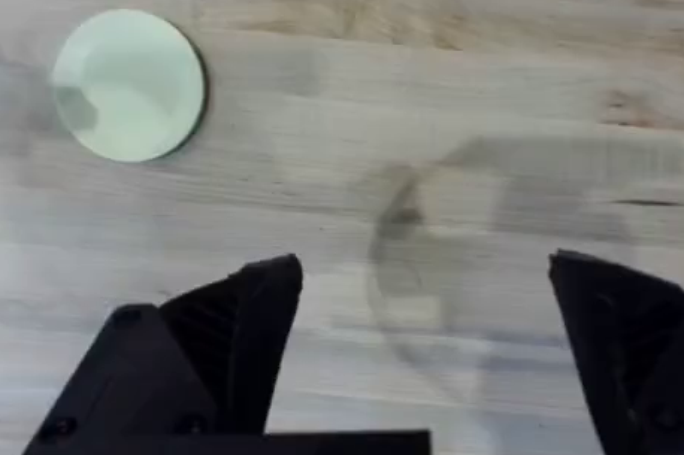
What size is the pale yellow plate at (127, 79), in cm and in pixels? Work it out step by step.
Physical span ≈ 11.9 cm
Opposite edges: (74, 31), (183, 139)
Span in the image = √((183 - 74)² + (139 - 31)²) = 153 px
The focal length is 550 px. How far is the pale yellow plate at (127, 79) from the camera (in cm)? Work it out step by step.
Distance from the camera = focal length · physical span / span in the image = 550 · 11.9 / 153 = 42.8 cm
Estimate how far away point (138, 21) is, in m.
0.42
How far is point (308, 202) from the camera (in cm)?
42.8
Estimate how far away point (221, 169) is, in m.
0.43
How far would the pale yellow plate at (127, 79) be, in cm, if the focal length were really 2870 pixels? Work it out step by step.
Distance from the camera = focal length · physical span / span in the image = 2870 · 11.9 / 153 = 223.2 cm
